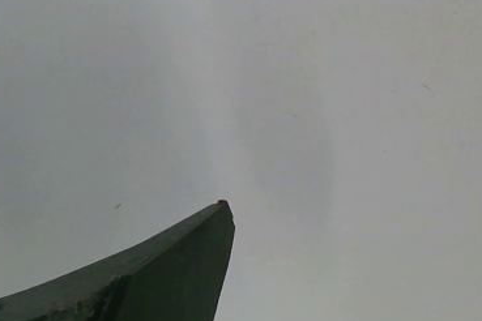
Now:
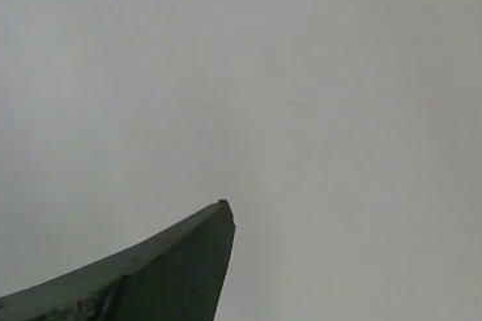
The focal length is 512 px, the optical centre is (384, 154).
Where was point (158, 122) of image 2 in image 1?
[296, 91]
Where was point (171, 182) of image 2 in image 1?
[300, 152]
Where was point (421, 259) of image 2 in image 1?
out of view
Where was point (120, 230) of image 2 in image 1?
[251, 192]
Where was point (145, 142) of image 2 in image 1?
[282, 111]
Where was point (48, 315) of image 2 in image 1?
on the gripper
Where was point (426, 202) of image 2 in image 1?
out of view
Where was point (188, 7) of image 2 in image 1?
out of view
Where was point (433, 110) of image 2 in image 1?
out of view
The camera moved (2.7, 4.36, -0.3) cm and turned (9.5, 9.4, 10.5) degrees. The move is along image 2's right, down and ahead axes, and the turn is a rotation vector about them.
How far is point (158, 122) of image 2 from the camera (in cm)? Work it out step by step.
In image 1: (296, 91)
Lens distortion: small
Corrected for the turn = (296, 91) rotated by (-9.5, -9.4, -10.5) degrees = (204, 201)
Parallax in y = 201 − 122 = 79 px
Pixels from centre = 201 − 154 = 47 px
Depth = (focal length × move down − pixels from centre × move ahead) / parallax = (512 × 4.36 − 47 × (-0.3)) / 79 = (2232.32 − (-14.1)) / 79 = 2246.42 / 79 = 28.4 cm
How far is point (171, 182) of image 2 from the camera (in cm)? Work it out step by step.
In image 1: (300, 152)
Lens distortion: small
Corrected for the turn = (300, 152) rotated by (-9.5, -9.4, -10.5) degrees = (218, 263)
Parallax in y = 263 − 182 = 81 px
Pixels from centre = 263 − 154 = 109 px
Depth = (focal length × move down − pixels from centre × move ahead) / parallax = (512 × 4.36 − 109 × (-0.3)) / 81 = (2232.32 − (-32.7)) / 81 = 2265.02 / 81 = 28.0 cm
